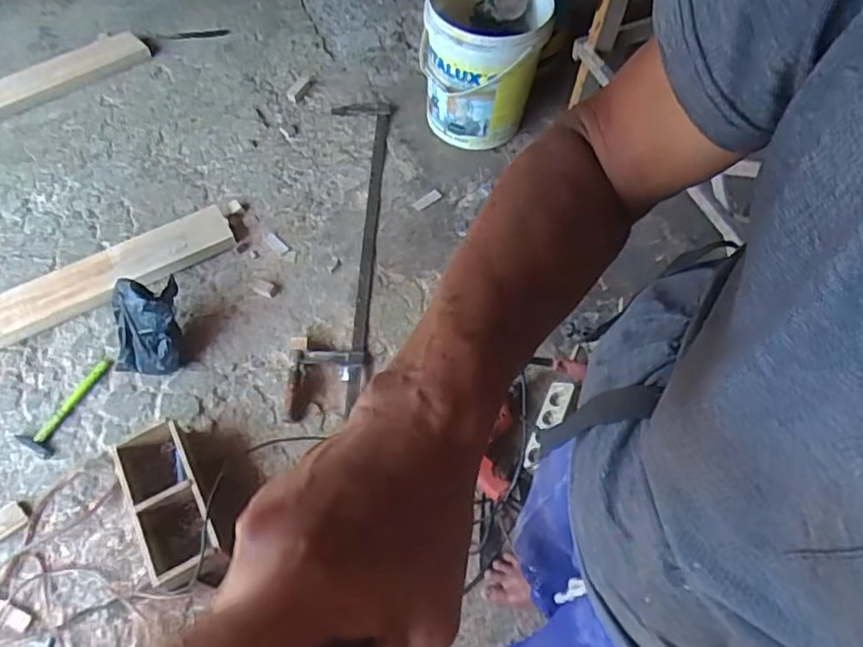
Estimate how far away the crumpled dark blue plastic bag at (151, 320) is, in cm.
139.8
